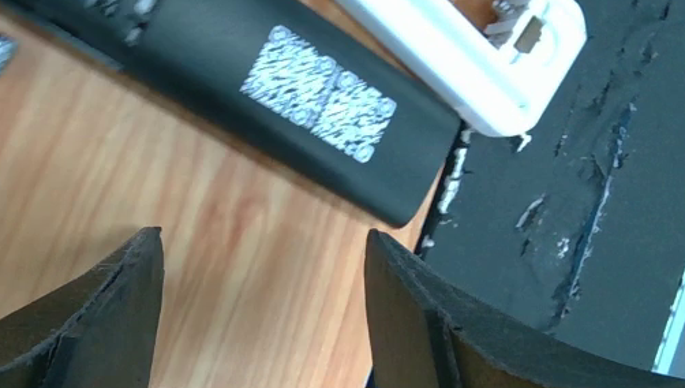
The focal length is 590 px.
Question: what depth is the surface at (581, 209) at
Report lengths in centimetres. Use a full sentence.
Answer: The distance between the lens and the surface at (581, 209) is 21.8 centimeters.

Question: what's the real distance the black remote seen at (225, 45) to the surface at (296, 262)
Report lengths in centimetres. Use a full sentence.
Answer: The real-world distance between the black remote seen at (225, 45) and the surface at (296, 262) is approximately 6.6 centimeters.

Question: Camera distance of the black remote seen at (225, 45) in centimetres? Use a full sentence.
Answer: The camera is separated from the black remote seen at (225, 45) by 13.8 centimeters.

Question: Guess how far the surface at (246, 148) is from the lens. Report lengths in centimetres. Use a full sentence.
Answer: The estimated depth of the surface at (246, 148) from the camera is 16.0 centimeters.

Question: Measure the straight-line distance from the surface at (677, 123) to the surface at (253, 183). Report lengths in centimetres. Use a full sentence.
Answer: The Euclidean distance from the surface at (677, 123) to the surface at (253, 183) measures 16.6 centimeters.

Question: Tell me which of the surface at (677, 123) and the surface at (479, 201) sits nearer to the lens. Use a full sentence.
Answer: Between the surface at (677, 123) and the surface at (479, 201), the one that comes first in depth is the surface at (479, 201).

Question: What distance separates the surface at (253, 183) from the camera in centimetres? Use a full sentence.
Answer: In this image, the depth of the surface at (253, 183) is roughly 16.2 centimeters.

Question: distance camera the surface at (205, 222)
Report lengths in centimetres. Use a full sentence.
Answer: The picture puts the surface at (205, 222) at a depth of 15.7 centimeters.

